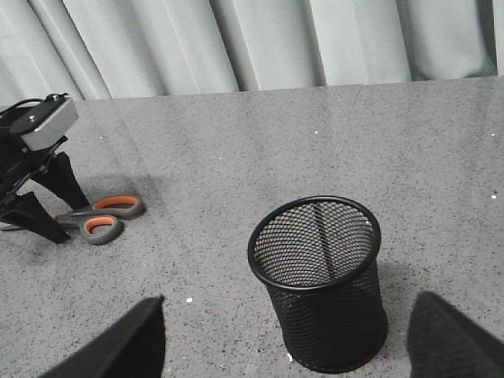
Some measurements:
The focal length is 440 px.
(1) In image terms, is the bucket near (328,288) left of the end effector?
Solution: No.
(2) How much reach is still needed along the approach axis to get level with the bucket, in centimetres?
Solution: Around 12.9 centimeters.
